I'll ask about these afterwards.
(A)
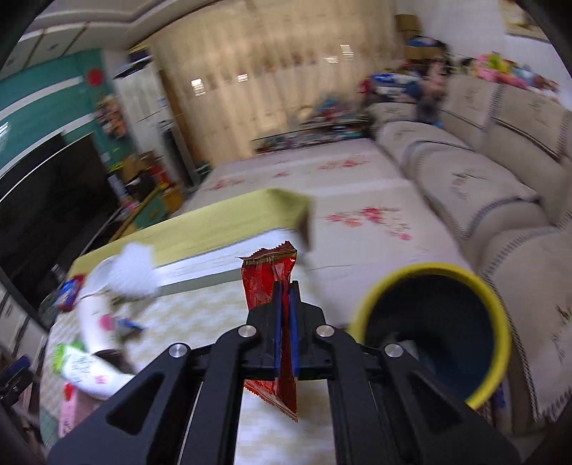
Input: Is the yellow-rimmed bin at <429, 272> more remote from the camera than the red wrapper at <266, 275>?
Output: Yep.
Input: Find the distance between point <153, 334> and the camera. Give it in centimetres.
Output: Roughly 23.9 cm.
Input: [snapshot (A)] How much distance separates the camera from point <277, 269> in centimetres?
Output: Roughly 12.2 cm.
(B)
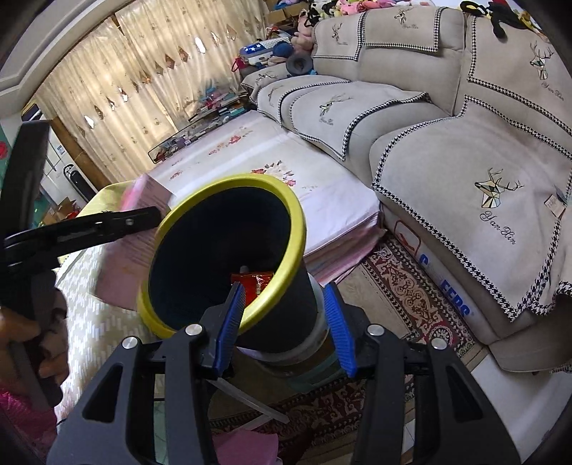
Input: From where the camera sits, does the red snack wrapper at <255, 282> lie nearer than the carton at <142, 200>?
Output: Nope.
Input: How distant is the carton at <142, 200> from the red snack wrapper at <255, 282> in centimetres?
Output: Roughly 28.2 cm.
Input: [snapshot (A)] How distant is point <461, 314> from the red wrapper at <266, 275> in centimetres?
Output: Roughly 33.1 cm.
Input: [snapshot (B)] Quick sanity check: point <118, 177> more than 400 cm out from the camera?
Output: Nope.
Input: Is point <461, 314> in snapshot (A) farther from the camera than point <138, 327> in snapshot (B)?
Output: Yep.
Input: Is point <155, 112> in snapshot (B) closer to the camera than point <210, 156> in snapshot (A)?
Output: Yep.
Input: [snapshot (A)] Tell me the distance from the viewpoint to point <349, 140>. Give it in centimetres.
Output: Roughly 208.7 cm.
